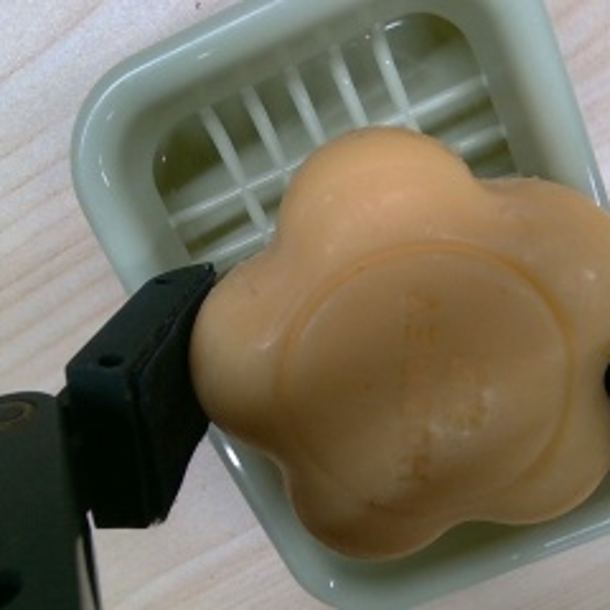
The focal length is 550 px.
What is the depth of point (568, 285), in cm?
7.4
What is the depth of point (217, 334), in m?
0.078
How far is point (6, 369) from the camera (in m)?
0.137
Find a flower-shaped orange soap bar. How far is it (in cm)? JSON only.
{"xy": [407, 339], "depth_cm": 7.3}
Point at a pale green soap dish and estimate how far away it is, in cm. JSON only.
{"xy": [273, 67], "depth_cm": 10.3}
